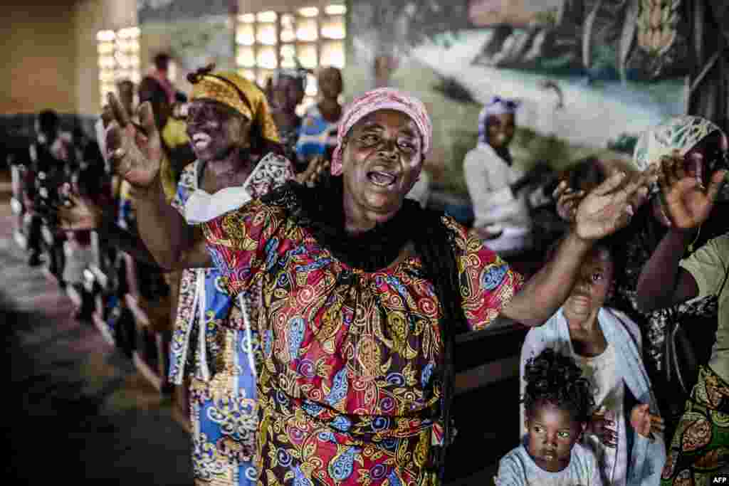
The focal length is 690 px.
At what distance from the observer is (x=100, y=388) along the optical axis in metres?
4.24

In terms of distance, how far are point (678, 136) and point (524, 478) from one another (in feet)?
3.76

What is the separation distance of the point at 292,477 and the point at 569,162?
378 cm

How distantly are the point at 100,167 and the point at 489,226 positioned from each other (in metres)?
3.85

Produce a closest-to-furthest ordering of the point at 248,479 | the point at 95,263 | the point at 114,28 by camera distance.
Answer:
the point at 248,479 → the point at 95,263 → the point at 114,28

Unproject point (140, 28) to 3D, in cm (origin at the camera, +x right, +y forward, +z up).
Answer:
(-400, 1233, 384)

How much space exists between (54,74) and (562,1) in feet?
44.3

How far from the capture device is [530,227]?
4156 millimetres

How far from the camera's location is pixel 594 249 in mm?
2174

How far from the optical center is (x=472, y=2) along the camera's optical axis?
5.57 metres

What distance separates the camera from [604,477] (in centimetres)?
218

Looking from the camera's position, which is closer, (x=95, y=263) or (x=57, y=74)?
(x=95, y=263)

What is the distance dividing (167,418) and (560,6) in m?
3.69

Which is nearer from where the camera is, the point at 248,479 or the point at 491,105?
the point at 248,479

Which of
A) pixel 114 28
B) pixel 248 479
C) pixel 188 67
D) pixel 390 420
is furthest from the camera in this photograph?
pixel 114 28

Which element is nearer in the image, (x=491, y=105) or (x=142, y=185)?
(x=142, y=185)

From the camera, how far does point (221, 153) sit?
2.37 metres

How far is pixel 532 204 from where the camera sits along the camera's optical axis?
4965mm

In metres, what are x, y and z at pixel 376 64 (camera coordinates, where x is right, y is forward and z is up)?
(0.12, 6.77, 1.75)

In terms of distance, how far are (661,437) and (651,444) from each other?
0.13 feet

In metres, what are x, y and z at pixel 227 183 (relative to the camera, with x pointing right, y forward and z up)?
(-0.47, 2.36, 0.20)

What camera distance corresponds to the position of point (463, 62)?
5.75 meters

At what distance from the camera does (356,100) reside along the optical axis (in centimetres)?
167
